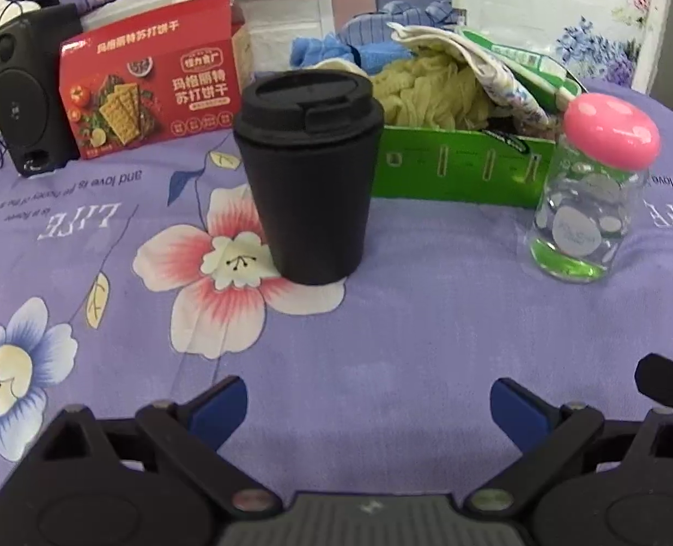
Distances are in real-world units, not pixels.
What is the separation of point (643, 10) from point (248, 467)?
0.74 metres

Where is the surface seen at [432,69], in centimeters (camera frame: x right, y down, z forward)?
(7.2, -16.0, 28.4)

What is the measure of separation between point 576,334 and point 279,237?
0.654 ft

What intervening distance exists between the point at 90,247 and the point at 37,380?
135 millimetres

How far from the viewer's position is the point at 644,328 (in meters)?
0.22

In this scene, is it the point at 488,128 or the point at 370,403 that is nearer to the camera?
the point at 370,403

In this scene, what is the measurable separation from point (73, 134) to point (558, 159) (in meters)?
0.54

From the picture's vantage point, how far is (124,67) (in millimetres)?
377

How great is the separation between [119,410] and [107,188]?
0.886 feet

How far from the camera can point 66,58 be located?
362 mm

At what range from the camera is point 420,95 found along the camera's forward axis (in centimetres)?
28.4

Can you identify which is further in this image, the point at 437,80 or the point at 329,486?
the point at 437,80

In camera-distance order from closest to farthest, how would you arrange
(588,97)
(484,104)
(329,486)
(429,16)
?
(329,486) < (588,97) < (484,104) < (429,16)

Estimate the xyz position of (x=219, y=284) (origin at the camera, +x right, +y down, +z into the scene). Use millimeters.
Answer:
(-80, 7, 271)

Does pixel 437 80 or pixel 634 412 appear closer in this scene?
pixel 634 412

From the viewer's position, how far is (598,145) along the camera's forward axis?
0.626 feet

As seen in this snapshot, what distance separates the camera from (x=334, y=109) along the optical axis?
0.19m

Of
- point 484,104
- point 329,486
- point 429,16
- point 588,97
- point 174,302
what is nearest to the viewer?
point 329,486

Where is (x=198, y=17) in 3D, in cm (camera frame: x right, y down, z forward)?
(-15.8, -28.0, 36.5)

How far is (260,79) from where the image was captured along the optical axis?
8.80 inches

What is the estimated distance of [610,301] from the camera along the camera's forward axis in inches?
9.50

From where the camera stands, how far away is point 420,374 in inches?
8.52

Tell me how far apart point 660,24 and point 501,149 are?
508 mm
